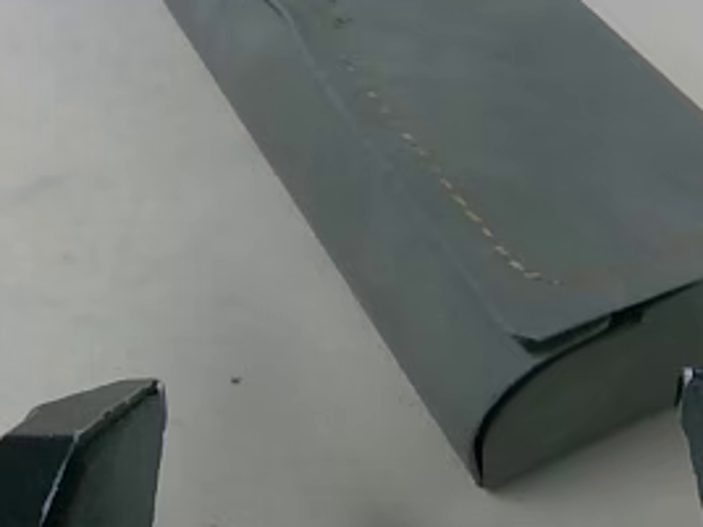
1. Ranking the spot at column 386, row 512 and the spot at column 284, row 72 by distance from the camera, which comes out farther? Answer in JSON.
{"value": "spot at column 284, row 72"}
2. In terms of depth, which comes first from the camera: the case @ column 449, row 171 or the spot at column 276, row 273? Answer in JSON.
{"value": "case @ column 449, row 171"}
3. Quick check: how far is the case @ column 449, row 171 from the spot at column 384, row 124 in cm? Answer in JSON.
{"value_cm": 1.4}
